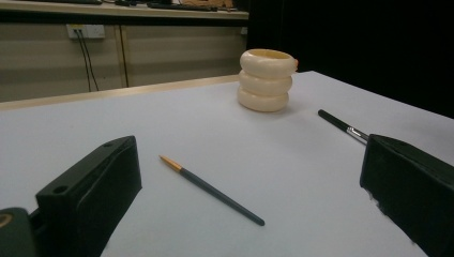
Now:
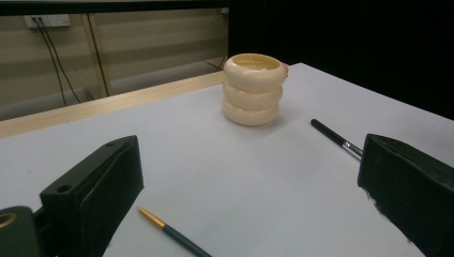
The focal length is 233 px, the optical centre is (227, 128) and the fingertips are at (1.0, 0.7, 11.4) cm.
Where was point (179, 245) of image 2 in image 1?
[193, 184]
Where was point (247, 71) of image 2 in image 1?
[262, 59]
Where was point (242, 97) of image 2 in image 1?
[256, 84]
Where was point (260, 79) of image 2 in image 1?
[272, 67]
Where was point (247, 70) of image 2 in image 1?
[262, 58]
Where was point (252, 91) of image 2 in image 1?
[265, 77]
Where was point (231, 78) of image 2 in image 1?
[247, 67]
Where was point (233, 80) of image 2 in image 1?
[249, 68]
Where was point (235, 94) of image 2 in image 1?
[249, 81]
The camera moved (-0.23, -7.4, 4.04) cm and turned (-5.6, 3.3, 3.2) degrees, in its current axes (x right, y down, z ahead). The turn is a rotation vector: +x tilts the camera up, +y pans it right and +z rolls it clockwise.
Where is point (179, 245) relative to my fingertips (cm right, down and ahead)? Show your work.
Same point in image 1: (193, 184)
Lens distortion: small
Corrected for the turn = (193, 184) rotated by (5.6, -3.3, -3.2) degrees = (182, 163)
Disparity in y = 163 - 245 = -82 px
Pixels from centre = 163 - 128 = 35 px
Depth = (focal length · move down - pixels from centre · move ahead) / disparity = (233 · (-7.4) - 35 · 4.04) / (-82) = (-1724.2 - 141.4) / (-82) = -1865.6 / (-82) = 22.8 cm
Right of the camera = (x - centre x) · depth / focal length = (179 - 227) · 22.8 / 233 = -4.7 cm
Down from the camera = (y - centre y) · depth / focal length = (245 - 128) · 22.8 / 233 = 11.4 cm
From the fingertips = (right, down, depth) - fingertips = (-4.7, 11.4, 22.8) - (1.0, 0.7, 11.4) = (-5.7, 10.7, 11.4) cm
Would the fingertips close on that exact spot? no
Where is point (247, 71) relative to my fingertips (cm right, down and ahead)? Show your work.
Same point in image 1: (262, 59)
Lens distortion: small
Corrected for the turn = (262, 59) rotated by (5.6, -3.3, -3.2) degrees = (245, 32)
Disparity in y = 32 - 71 = -39 px
Pixels from centre = 32 - 128 = -96 px
Depth = (focal length · move down - pixels from centre · move ahead) / disparity = (233 · (-7.4) - (-96) · 4.04) / (-39) = (-1724.2 - (-387.84)) / (-39) = -1336.36 / (-39) = 34.3 cm
Right of the camera = (x - centre x) · depth / focal length = (247 - 227) · 34.3 / 233 = 2.9 cm
Down from the camera = (y - centre y) · depth / focal length = (71 - 128) · 34.3 / 233 = -8.4 cm
From the fingertips = (right, down, depth) - fingertips = (2.9, -8.4, 34.3) - (1.0, 0.7, 11.4) = (1.9, -9.1, 22.9) cm
Would the fingertips close on that exact spot? no
